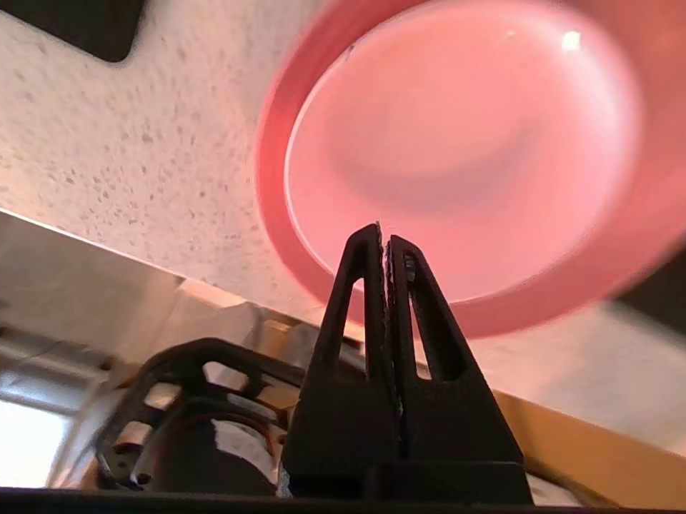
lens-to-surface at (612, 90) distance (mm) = 197
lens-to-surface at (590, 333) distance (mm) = 320
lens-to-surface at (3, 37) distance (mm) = 174
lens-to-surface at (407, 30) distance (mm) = 176
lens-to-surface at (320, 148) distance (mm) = 204
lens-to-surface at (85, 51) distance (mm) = 171
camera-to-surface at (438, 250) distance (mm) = 234
